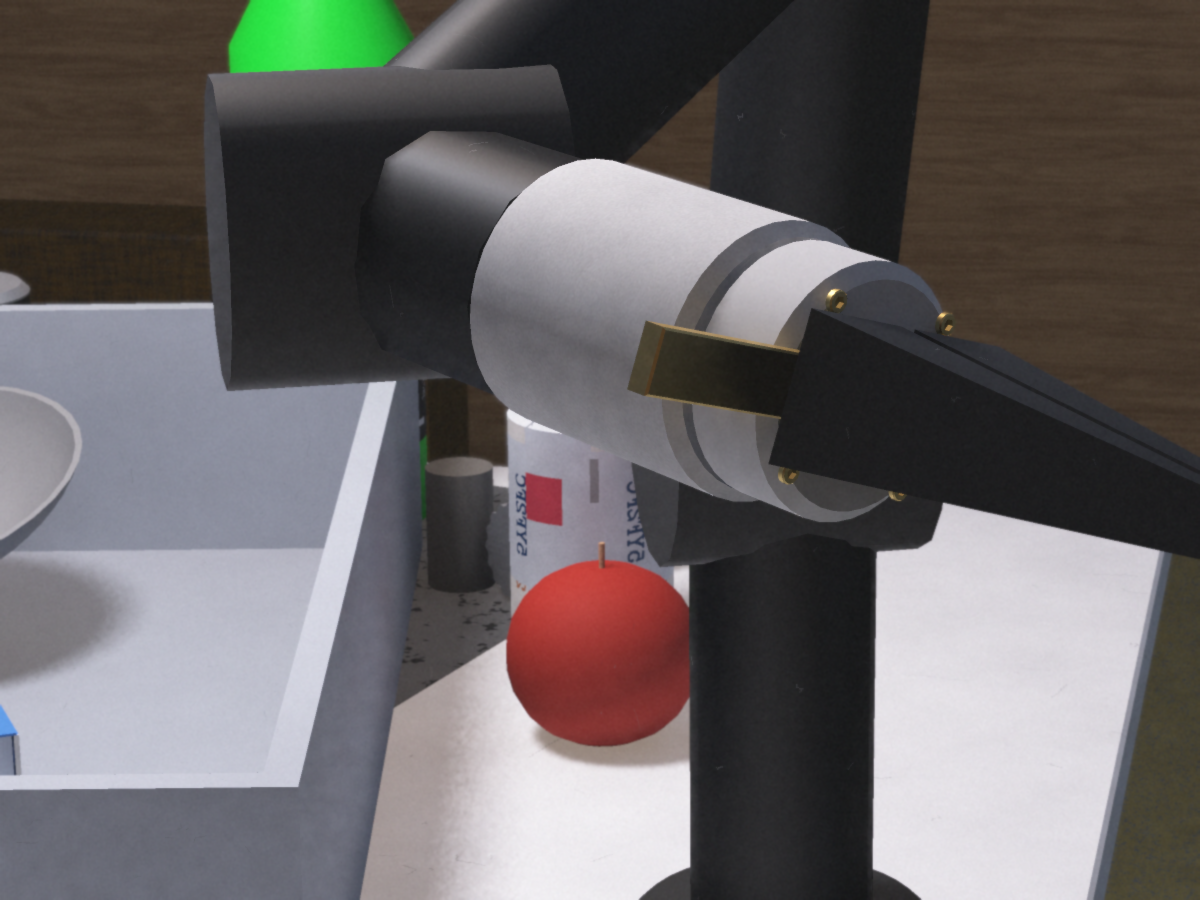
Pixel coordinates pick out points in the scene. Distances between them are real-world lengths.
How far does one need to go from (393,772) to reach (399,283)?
549 millimetres

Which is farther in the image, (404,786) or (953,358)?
(404,786)

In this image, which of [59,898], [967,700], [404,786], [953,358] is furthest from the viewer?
[967,700]

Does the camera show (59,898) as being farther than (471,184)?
Yes

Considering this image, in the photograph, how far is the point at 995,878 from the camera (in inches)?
45.53

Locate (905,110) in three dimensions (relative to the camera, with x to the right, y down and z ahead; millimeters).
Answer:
(87, -97, 919)

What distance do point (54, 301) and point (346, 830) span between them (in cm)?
194.0

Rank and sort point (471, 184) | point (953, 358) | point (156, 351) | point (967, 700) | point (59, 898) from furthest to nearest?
point (156, 351) > point (967, 700) > point (59, 898) > point (471, 184) > point (953, 358)

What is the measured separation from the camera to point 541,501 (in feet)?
4.403

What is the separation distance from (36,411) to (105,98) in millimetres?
2748

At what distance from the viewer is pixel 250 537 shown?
1.526 m

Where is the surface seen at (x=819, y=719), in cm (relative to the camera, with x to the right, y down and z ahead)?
(6.8, 8.3, 100.1)

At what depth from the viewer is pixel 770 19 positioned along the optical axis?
2.776 feet

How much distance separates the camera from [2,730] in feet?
3.987

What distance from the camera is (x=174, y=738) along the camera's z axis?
129.0 cm

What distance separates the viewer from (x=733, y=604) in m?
0.994

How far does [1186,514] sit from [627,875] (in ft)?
1.955

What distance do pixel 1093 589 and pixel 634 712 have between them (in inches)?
11.80

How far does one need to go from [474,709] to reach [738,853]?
1.070ft

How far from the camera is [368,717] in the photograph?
119.3 cm

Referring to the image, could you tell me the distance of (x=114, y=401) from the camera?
4.945 feet

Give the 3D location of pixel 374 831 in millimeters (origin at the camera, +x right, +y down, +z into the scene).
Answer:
(-84, 142, 1205)

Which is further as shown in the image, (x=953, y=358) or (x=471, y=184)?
(x=471, y=184)
